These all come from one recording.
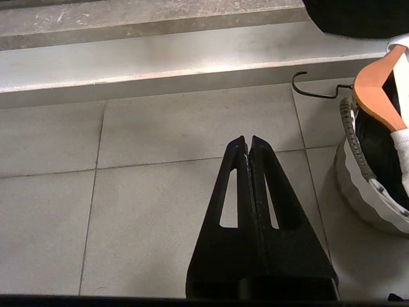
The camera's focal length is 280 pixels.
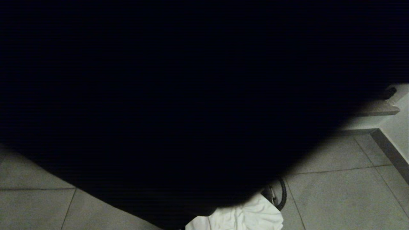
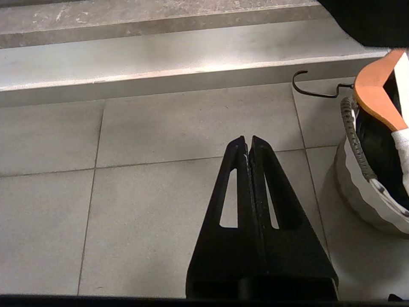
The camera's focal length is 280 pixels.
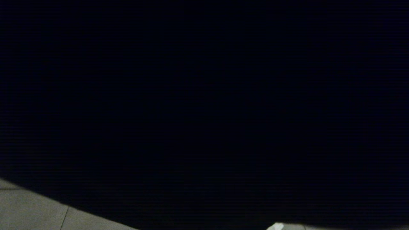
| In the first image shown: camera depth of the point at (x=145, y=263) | 67 cm |
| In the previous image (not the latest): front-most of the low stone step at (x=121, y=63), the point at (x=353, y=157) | The point at (x=353, y=157) |
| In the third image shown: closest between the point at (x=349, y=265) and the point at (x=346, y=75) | The point at (x=349, y=265) |
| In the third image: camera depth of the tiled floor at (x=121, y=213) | 73 cm |
